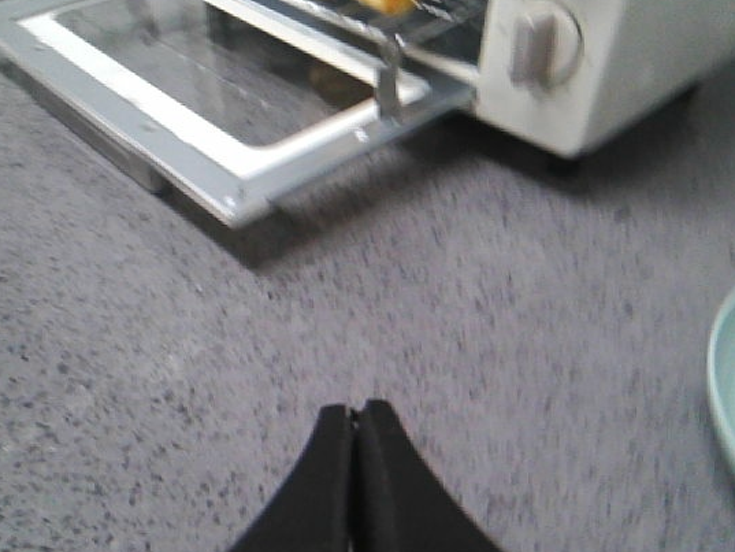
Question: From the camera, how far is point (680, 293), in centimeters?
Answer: Looks like 29.4 centimeters.

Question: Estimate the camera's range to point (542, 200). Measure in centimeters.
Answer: It's roughly 34.6 centimeters from the lens.

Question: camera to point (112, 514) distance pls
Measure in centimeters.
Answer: Its depth is about 20.7 centimeters.

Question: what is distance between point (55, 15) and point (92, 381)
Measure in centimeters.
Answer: Roughly 28.9 centimeters in a straight line.

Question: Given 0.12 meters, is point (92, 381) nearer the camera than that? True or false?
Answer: false

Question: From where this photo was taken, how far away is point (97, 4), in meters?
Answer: Close to 0.466 meters.

